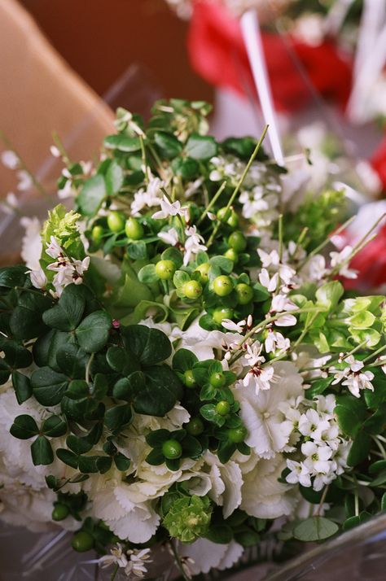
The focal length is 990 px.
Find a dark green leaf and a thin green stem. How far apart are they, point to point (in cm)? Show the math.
Dark green leaf: at (158, 391), depth ~ 37.4 cm
Thin green stem: at (239, 184), depth ~ 39.2 cm
Offset across the image ~ 8.6 cm
Depth offset = 39.2 - 37.4 = 1.8 cm
Total distance = sqrt(offset across the image**2 + depth offset**2) = sqrt(8.6**2 + 1.8**2) = 8.8 cm
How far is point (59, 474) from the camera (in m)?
0.392
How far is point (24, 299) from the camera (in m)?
0.377
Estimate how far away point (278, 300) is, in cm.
38.2
